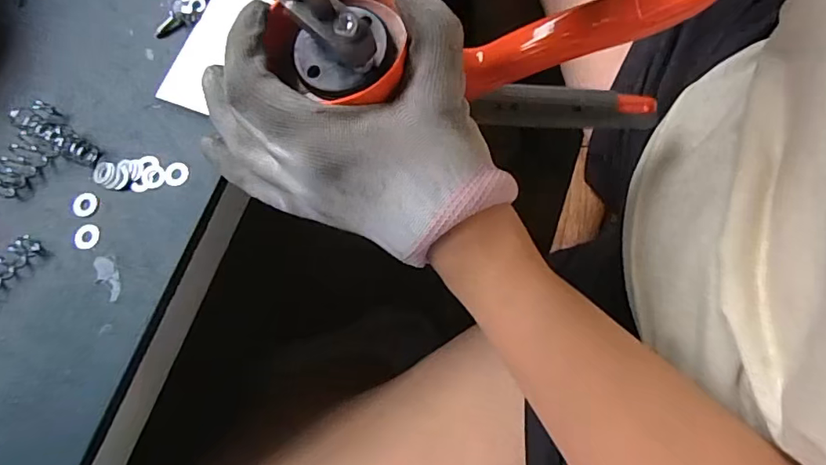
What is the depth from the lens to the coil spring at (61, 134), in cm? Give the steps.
Opposite edges: (15, 109), (98, 163)
Actual size across the line of sight ≈ 5.2 cm
Size in pixels = √((98 - 15)² + (163 - 109)²) = 99 px
Focal length ≈ 510 px
Depth = focal length · actual size / size in pixels = 510 · 5.2 / 99 = 26.8 cm
